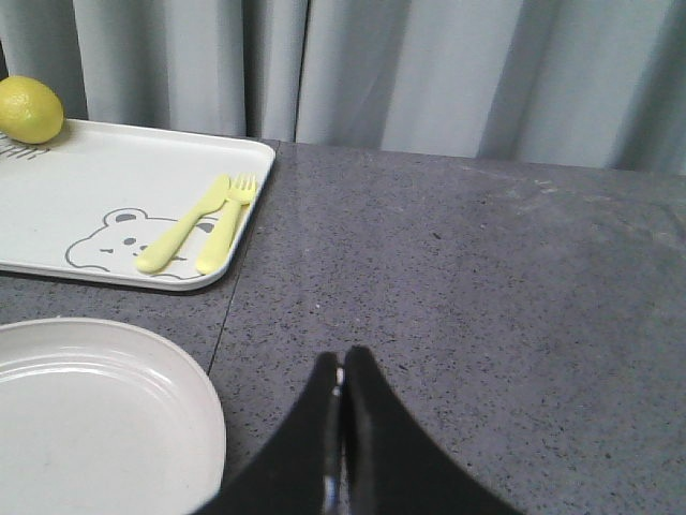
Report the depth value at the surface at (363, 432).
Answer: Around 80mm
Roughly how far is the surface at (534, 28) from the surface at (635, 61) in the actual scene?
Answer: Around 121mm
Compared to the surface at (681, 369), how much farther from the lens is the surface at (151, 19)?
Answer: Around 239mm
